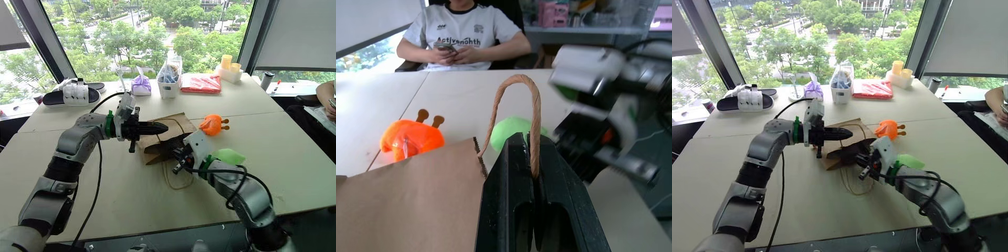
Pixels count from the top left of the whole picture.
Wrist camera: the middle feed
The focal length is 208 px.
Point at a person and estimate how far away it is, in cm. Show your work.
Pixel: (470, 31)
Opposite edges: (403, 36), (524, 34)
Size in the image = sqrt((524 - 403)^2 + (36 - 34)^2) = 121 px
True size ≈ 61.3 cm
Depth = focal length * true size / size in the image = 208 * 61.3 / 121 = 105.4 cm
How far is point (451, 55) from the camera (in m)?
0.911
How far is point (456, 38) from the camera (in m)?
0.989
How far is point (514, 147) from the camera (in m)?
0.075
